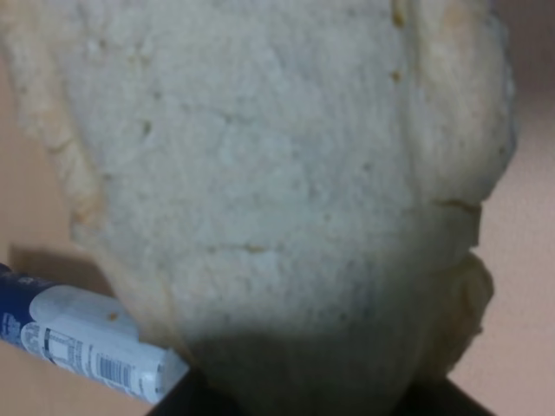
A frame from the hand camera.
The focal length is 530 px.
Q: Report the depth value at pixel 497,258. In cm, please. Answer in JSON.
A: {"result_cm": 27.8}
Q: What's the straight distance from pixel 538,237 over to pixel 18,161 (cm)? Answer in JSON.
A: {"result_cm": 37.9}
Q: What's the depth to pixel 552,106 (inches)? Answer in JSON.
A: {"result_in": 10.0}
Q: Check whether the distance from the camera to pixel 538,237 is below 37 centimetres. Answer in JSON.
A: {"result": true}
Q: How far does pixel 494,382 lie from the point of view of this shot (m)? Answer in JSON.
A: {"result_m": 0.284}
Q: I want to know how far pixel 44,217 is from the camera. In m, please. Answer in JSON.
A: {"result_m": 0.418}
